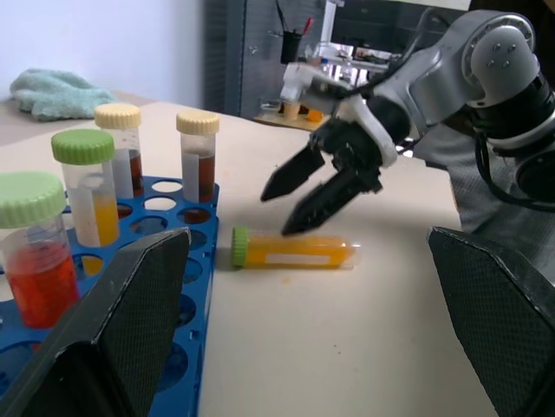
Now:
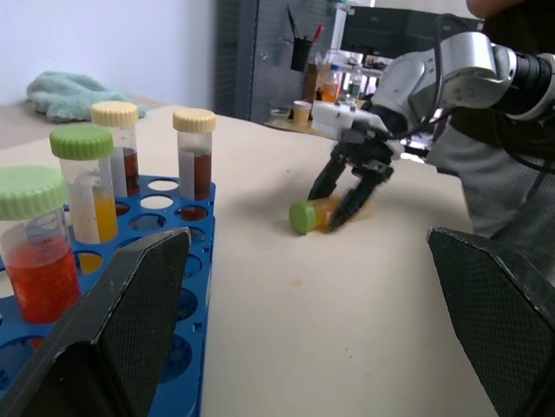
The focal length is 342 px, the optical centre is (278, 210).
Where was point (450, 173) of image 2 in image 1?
[438, 167]
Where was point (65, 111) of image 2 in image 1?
[50, 109]
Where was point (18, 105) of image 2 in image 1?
[2, 103]
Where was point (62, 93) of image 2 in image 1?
[46, 91]
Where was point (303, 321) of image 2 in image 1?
[298, 318]
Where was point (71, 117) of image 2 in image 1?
[57, 115]
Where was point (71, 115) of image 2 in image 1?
[57, 114]
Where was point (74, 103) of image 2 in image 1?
[59, 101]
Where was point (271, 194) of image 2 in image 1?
hidden
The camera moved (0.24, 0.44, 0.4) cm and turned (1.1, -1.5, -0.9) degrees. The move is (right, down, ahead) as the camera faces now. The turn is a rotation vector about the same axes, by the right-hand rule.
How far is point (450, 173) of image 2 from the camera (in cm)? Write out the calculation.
In image 1: (438, 167)
Lens distortion: small
With the camera's turn undone = (438, 167) rotated by (-1.1, 1.5, 0.9) degrees = (449, 176)
Disparity in y = 176 - 173 = 3 px, too small to triangulate
Depth ≈ 69.1 cm
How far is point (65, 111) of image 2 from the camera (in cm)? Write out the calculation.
In image 1: (50, 109)
Lens distortion: small
With the camera's turn undone = (50, 109) rotated by (-1.1, 1.5, 0.9) degrees = (65, 114)
Disparity in y = 114 - 111 = 3 px, too small to triangulate
Depth ≈ 56.4 cm
